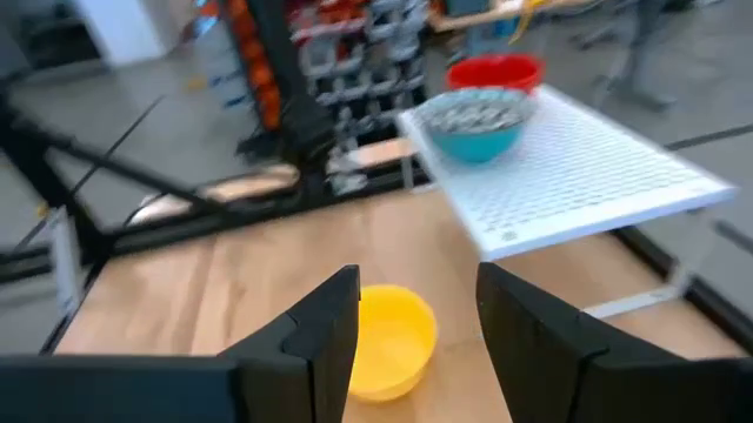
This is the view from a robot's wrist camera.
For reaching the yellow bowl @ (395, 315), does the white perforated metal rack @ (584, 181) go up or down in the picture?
down

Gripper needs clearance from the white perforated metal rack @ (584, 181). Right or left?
left

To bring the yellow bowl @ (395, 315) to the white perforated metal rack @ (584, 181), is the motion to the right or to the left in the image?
right

